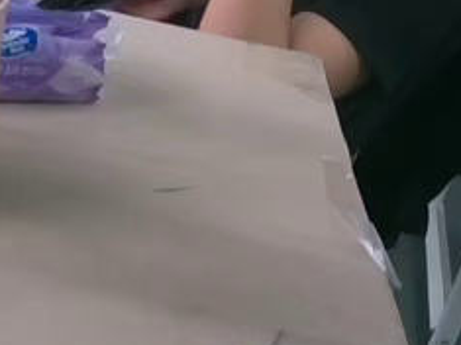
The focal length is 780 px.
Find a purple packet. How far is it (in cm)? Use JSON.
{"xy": [53, 59], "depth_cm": 45.8}
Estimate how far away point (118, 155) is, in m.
0.434
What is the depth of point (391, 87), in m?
0.846
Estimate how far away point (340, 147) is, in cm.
51.3
